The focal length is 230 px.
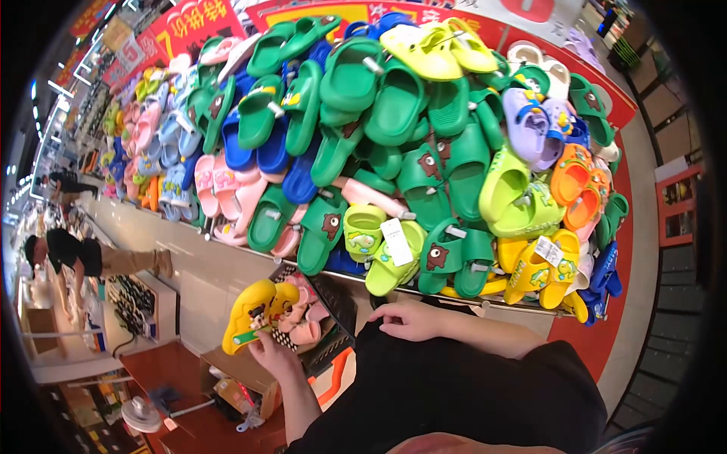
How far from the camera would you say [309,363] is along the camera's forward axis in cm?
98.4

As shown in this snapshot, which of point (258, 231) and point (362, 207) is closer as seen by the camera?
point (362, 207)

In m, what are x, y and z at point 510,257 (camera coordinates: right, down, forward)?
(0.352, 0.061, 0.459)

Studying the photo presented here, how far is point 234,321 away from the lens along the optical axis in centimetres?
38.3

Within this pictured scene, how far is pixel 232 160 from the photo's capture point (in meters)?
0.465

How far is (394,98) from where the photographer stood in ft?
1.212

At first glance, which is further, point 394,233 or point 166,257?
point 166,257

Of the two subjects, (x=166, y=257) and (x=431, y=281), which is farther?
(x=166, y=257)

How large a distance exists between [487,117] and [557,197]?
22.8 cm

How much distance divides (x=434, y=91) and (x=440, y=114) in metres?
0.061

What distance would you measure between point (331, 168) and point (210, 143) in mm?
344

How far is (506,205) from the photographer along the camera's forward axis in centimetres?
40.5

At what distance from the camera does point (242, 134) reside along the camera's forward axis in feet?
1.280

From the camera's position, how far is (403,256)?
0.470 metres

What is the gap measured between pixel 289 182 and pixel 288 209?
0.074 metres

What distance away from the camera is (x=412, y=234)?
500 millimetres

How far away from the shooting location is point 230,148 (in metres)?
0.464

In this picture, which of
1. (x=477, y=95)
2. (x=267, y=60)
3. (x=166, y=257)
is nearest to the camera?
(x=477, y=95)

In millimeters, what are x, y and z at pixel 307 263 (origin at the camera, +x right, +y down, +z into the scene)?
(-133, 79, 568)

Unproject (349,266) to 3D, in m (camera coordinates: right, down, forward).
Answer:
(-0.030, 0.098, 0.642)

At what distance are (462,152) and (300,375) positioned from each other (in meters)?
0.541

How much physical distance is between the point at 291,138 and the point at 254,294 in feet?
1.050

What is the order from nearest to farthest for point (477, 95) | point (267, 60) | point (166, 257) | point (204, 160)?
point (477, 95)
point (267, 60)
point (204, 160)
point (166, 257)
